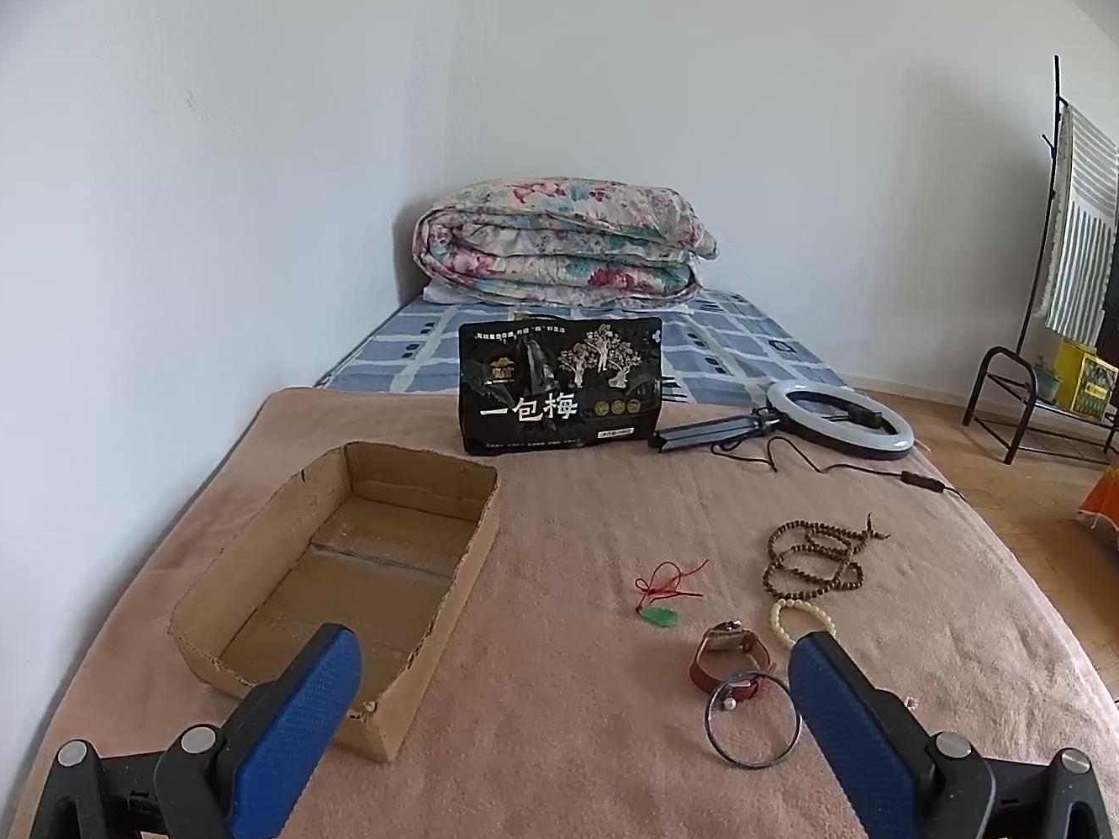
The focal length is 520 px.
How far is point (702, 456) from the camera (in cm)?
61.4
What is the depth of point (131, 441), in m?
0.363
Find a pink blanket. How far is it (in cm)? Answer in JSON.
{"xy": [556, 816], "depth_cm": 25.2}
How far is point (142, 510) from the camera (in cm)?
38.4
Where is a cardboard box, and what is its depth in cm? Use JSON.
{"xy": [373, 540], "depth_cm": 42.9}
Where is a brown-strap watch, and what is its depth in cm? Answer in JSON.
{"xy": [724, 642], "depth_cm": 35.5}
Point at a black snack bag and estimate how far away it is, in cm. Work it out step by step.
Position in the image: (541, 384)
Opposite edges: (559, 319), (560, 448)
Apparent size = √((560 - 559)² + (448 - 319)²) = 129 px
Real size ≈ 14.7 cm
Depth = focal length · real size / apparent size = 520 · 14.7 / 129 = 59.3 cm
